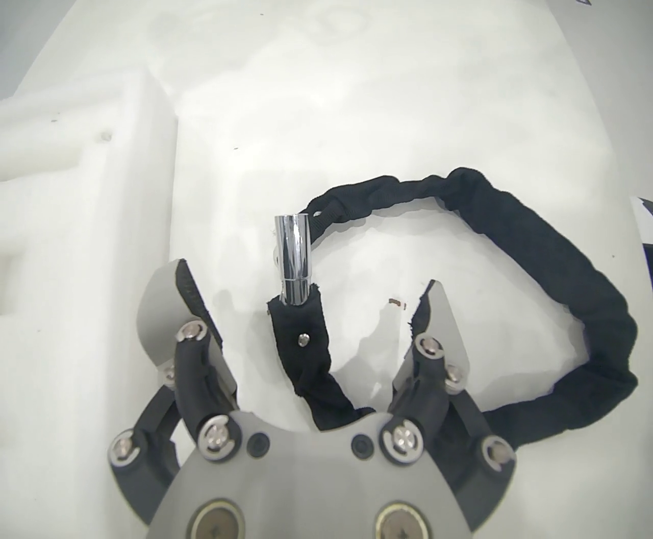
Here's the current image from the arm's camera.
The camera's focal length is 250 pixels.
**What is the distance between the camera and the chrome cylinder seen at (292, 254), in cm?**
12.6 cm

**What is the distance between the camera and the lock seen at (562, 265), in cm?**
14.0 cm

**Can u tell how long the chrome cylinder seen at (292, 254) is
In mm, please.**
47 mm

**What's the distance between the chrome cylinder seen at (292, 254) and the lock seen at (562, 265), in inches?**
6.4 in

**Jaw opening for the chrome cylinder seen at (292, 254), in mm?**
18 mm

